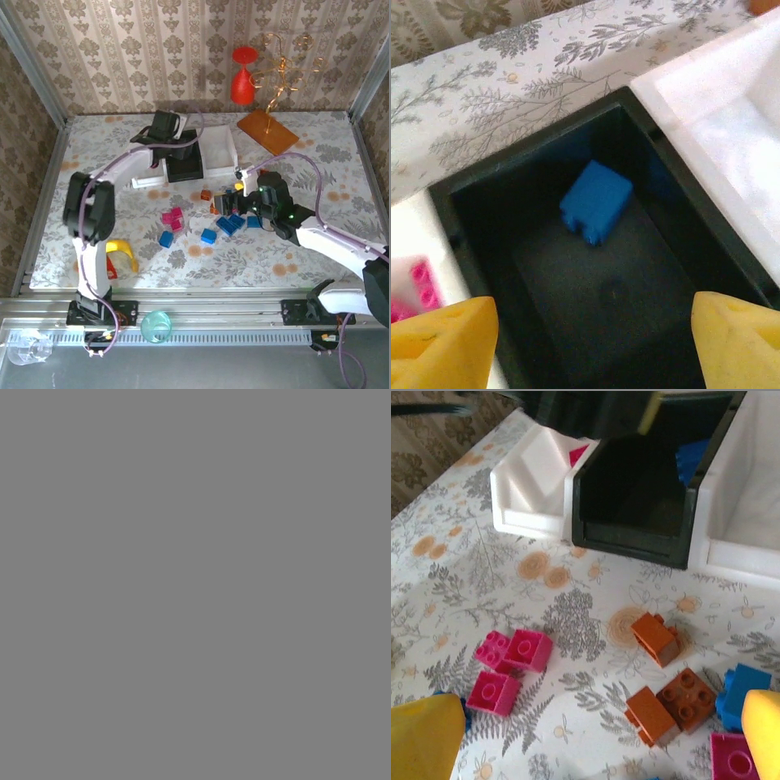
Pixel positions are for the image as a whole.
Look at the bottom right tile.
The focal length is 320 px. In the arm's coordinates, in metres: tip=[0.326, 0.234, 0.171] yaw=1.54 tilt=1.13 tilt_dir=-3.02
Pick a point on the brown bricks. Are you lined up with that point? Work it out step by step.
Brown bricks: pixel (656, 639)
Spot straight below the gripper: (676, 777)
Offset right in the image ≈ 0.003 m
Offset up in the image ≈ 0.085 m
Image right, in the arm's axes = (cos(yaw), sin(yaw)) = (cos(1.54), sin(1.54)) = (0.031, 1.000)
Image up, in the arm's axes = (-sin(yaw), cos(yaw)) = (-1.000, 0.031)
Move = offset right * image right + offset up * image up = 0.003 * (0.031, 1.000) + 0.085 * (-1.000, 0.031) = (-0.085, 0.006) m
New position = tip + move = (0.326, 0.234) + (-0.085, 0.006) = (0.241, 0.240) m
Distance to move = sqrt((-0.085)^2 + 0.006^2) = 0.085 m
Lined up (within 0.02 m)? 0.085 >= 0.02, so no
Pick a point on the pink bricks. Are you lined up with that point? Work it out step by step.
Pink bricks: pixel (511, 665)
Spot straight below the gripper: (676, 777)
Offset right in the image ≈ -0.132 m
Offset up in the image ≈ 0.094 m
Image right, in the arm's axes = (cos(yaw), sin(yaw)) = (cos(1.54), sin(1.54)) = (0.031, 1.000)
Image up, in the arm's axes = (-sin(yaw), cos(yaw)) = (-1.000, 0.031)
Move = offset right * image right + offset up * image up = -0.132 * (0.031, 1.000) + 0.094 * (-1.000, 0.031) = (-0.098, -0.129) m
New position = tip + move = (0.326, 0.234) + (-0.098, -0.129) = (0.228, 0.105) m
Distance to move = sqrt((-0.098)^2 + (-0.129)^2) = 0.162 m
Lined up (within 0.02 m)? 0.162 >= 0.02, so no
